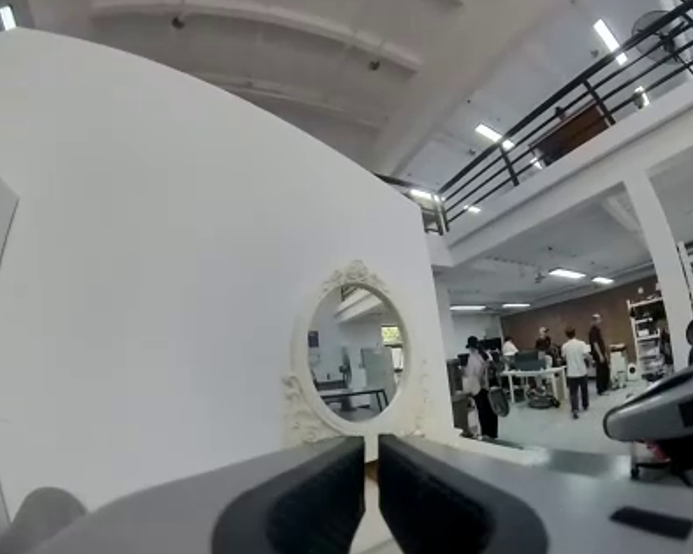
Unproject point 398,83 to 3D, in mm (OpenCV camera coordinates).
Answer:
(880, -3578, 4341)

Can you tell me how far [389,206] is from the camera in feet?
4.597

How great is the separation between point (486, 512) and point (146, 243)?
1.164 meters

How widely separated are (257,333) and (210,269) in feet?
0.976

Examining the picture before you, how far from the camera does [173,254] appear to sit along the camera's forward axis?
0.914 m

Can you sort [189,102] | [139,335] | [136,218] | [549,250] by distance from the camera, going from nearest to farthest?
1. [139,335]
2. [136,218]
3. [189,102]
4. [549,250]

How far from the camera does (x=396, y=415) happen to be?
100.3cm

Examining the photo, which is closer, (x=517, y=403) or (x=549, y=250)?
(x=549, y=250)

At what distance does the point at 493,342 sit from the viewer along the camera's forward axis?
5852 millimetres

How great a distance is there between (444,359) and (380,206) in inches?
33.46

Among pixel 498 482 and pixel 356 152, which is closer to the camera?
pixel 498 482

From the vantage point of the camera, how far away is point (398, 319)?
1163mm

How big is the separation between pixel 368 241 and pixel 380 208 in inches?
8.99

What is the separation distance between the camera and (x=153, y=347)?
791mm

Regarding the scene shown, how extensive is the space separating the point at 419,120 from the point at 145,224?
4954 millimetres

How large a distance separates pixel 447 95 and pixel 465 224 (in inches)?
88.63

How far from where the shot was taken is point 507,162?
293.0 cm

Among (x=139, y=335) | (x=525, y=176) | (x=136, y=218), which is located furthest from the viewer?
(x=525, y=176)

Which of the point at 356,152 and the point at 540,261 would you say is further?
the point at 356,152

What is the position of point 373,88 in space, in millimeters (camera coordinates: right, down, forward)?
(446, -3503, 4457)

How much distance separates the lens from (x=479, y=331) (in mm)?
5812

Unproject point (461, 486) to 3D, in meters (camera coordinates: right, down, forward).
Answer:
(0.032, 0.058, 0.056)

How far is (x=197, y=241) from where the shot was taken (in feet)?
3.158
